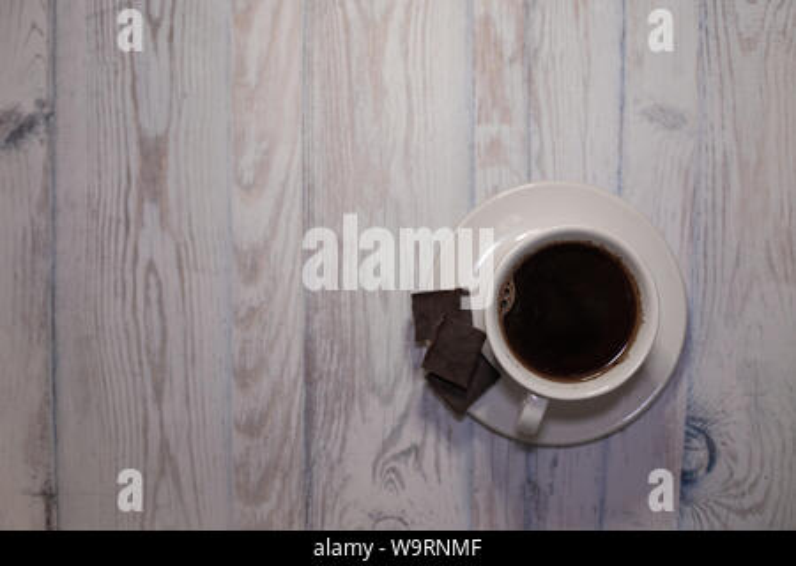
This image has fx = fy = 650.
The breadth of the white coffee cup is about 85 millimetres.
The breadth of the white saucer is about 146 millimetres.
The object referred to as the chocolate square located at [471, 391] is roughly 37 millimetres long.
